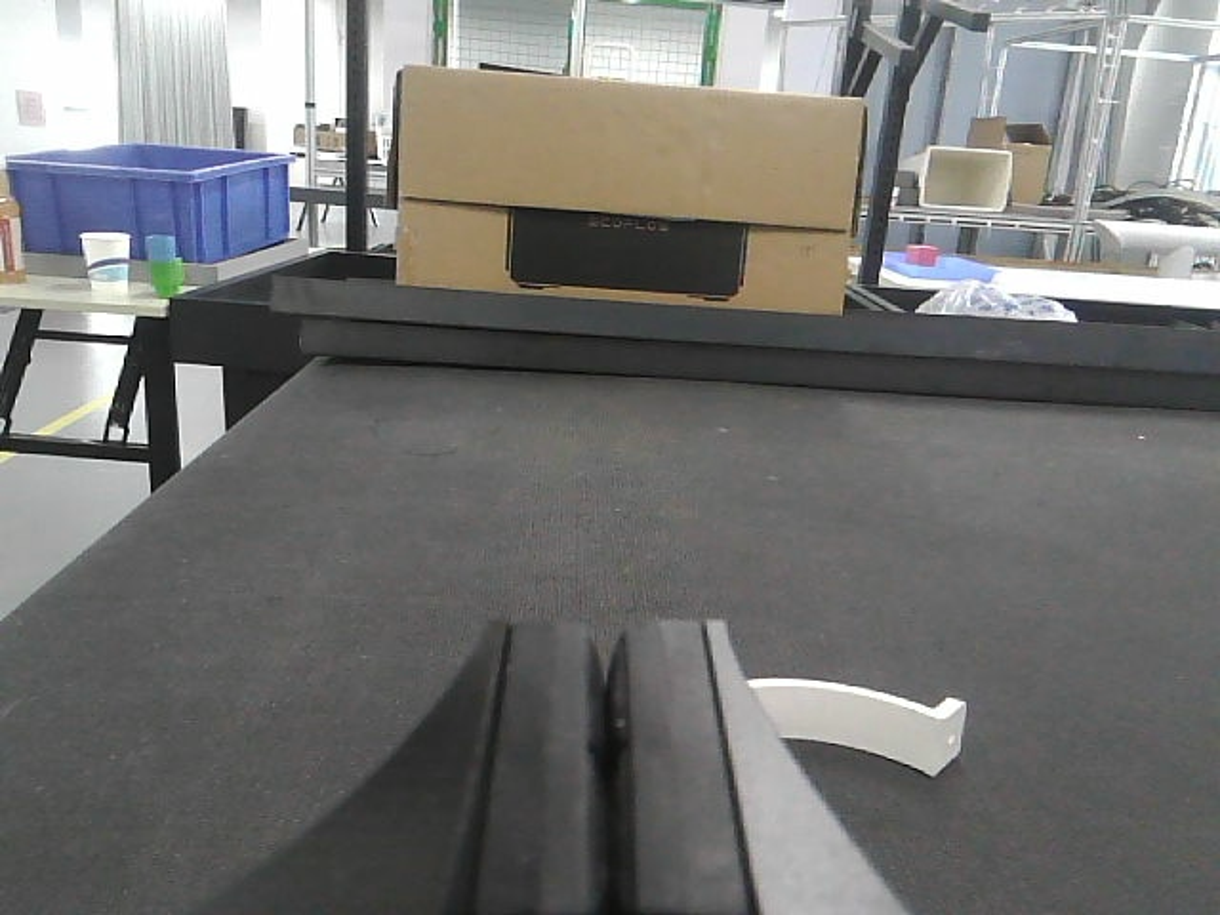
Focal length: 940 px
Q1. Suppose the image is mirrored so that its top and bottom trade places. Is the blue bin at 214,199 then on the left or right side?
(A) right
(B) left
A1. (B)

Q2. If the robot grabbed at the view's centre and missed the blue bin at 214,199, on which side of the blue bin at 214,199 did that attempt land, left or right?
(A) right
(B) left
A2. (A)

Q3. Of the right or left border of the picture, which does the white cup sit nearer to?
(A) left
(B) right
A3. (A)

